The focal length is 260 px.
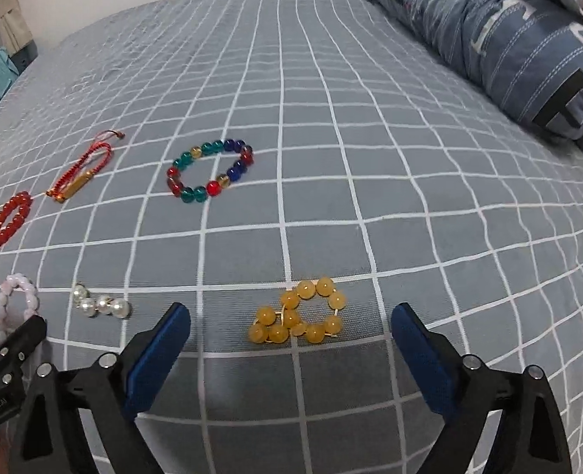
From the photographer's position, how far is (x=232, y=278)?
0.143 meters

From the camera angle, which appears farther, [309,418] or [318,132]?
[318,132]

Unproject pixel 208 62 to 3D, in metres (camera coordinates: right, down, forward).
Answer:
(-0.128, -0.269, 0.325)

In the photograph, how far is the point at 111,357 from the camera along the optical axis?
64mm

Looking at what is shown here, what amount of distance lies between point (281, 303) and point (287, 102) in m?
0.203

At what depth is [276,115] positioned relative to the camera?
0.749ft

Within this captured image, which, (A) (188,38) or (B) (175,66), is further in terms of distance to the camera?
(A) (188,38)

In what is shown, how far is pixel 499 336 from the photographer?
0.119m

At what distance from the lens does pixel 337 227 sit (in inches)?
6.32

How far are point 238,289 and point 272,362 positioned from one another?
0.044 m

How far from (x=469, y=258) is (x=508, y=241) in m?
0.046

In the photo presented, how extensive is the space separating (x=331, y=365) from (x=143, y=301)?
11.1 centimetres

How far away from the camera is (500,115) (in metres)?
0.276

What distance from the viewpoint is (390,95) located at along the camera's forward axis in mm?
259

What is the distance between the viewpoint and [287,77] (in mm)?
280

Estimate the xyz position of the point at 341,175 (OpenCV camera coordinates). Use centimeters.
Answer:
(3.6, -4.4, 18.3)

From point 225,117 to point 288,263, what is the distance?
165 millimetres

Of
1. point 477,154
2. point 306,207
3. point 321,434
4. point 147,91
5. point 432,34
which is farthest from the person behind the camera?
point 432,34

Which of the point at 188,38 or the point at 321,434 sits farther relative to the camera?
the point at 188,38

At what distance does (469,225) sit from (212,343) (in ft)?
0.609

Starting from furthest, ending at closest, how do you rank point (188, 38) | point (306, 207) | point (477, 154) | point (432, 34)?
point (188, 38) → point (432, 34) → point (477, 154) → point (306, 207)

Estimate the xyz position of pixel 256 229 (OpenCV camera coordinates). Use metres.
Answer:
(-0.022, -0.005, 0.159)

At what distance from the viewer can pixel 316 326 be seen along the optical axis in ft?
0.422
